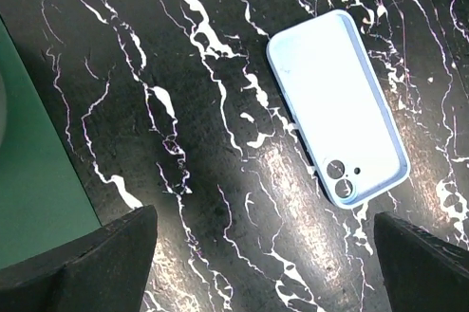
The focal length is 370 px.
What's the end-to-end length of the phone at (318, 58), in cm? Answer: I'd say 15.2 centimetres.
